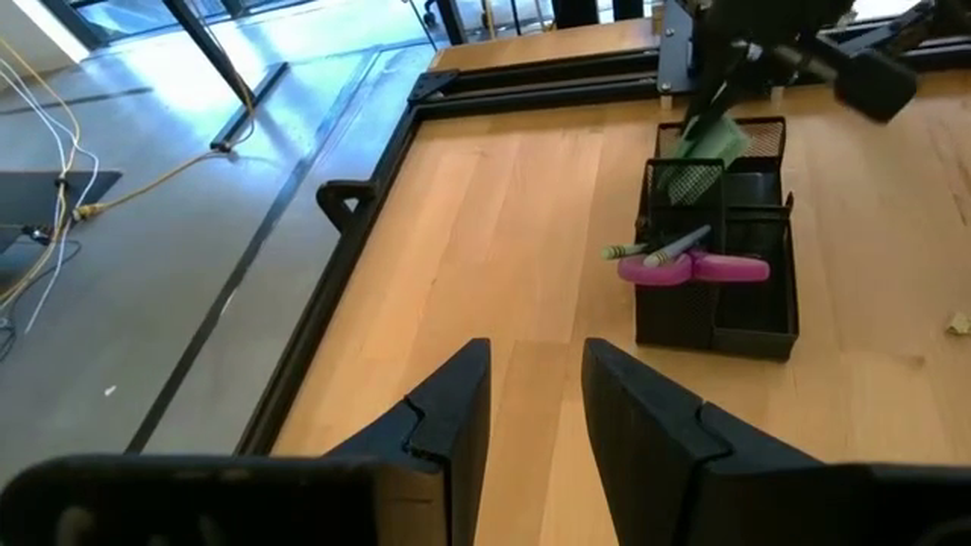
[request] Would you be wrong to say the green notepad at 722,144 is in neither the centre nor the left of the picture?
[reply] no
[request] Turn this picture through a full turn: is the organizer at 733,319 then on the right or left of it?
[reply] right
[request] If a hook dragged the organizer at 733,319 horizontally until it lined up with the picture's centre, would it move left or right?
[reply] left
